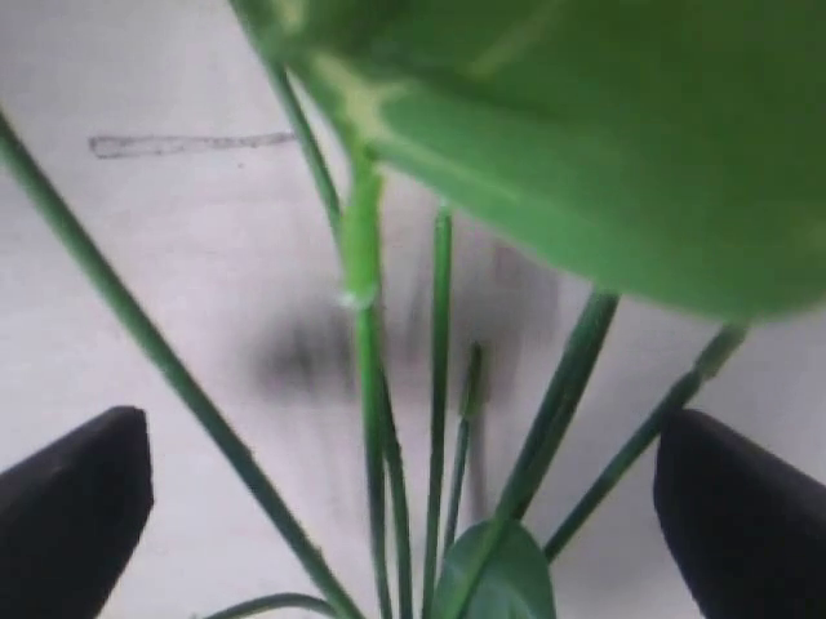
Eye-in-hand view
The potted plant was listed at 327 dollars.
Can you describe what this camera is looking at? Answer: The view shows a leafy plant with several thin green stems rising from the bottom of the picture, and a big blurry green leaf fills the upper right. Behind it is a pale, greyish surface with a thin dark outline marked on it. Dark, rounded gripper tips show at the left and right edges.
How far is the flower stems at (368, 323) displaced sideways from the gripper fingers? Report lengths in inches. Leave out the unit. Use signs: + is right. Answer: -0.4
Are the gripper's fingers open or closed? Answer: Open
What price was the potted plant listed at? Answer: 327 dollars
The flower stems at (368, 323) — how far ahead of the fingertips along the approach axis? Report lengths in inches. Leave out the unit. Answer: 1.4
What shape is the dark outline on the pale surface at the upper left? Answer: A long, thin strip
